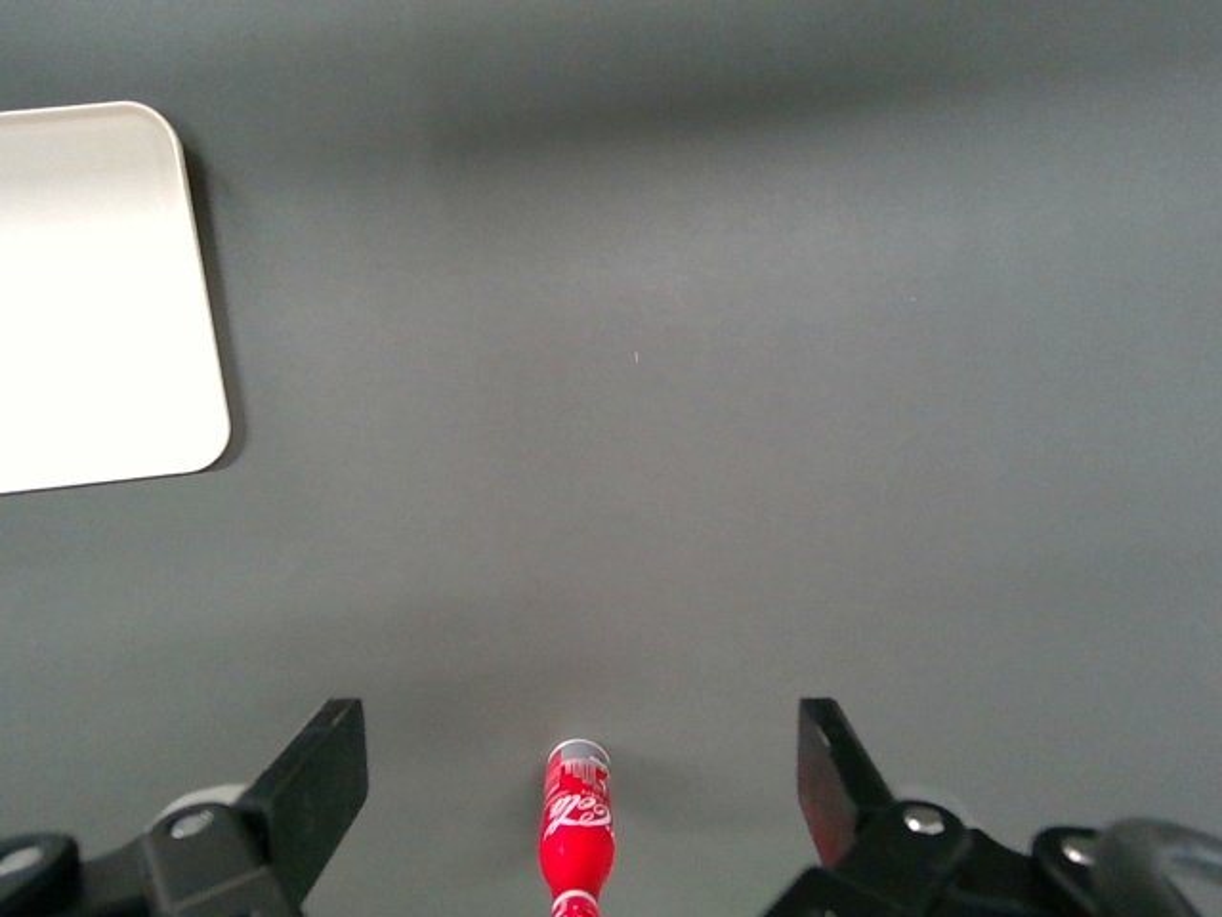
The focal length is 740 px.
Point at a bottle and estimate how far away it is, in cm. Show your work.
Pixel: (575, 831)
Edges: (541, 828), (611, 828)
Size in pixels = 611 - 541 = 70 px
Real size ≈ 4.8 cm
Distance from the camera = focal length * real size / size in pixels = 740 * 4.8 / 70 = 50.7 cm
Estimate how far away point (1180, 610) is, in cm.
59.0
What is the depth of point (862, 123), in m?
0.538
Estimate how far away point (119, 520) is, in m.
0.557
